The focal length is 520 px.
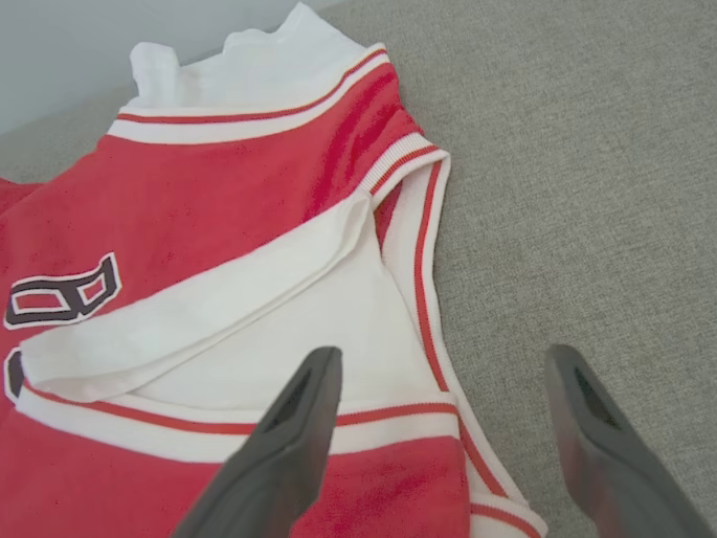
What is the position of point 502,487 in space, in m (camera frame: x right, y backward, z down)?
(0.042, -0.143, 0.064)

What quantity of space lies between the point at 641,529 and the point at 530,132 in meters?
0.176

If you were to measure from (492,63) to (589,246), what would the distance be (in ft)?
0.363

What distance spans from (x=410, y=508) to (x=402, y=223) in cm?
10.4

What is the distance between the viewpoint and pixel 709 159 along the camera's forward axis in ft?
0.570

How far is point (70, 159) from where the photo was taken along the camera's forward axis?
1.056 feet

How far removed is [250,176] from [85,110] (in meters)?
0.185

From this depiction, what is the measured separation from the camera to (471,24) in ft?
0.858

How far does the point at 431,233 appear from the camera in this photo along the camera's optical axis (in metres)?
0.192

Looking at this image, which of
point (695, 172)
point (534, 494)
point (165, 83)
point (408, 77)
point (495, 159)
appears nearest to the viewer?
point (534, 494)

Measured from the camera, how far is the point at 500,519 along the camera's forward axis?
13.5cm

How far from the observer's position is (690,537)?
5.6 centimetres

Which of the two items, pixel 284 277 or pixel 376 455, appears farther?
pixel 284 277

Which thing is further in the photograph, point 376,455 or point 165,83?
point 165,83

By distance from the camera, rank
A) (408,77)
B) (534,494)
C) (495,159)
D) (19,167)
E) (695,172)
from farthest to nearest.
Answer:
(19,167) > (408,77) > (495,159) > (695,172) > (534,494)

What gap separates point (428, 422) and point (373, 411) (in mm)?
18

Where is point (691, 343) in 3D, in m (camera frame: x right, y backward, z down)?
(0.104, -0.145, 0.023)

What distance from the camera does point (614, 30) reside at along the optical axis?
8.82 inches

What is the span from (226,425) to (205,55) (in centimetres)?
41.3

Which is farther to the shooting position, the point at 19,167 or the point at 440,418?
the point at 19,167

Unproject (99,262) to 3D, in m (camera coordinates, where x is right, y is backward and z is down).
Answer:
(-0.106, -0.239, -0.002)

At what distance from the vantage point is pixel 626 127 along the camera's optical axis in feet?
0.632

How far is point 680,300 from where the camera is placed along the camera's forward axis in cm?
15.2
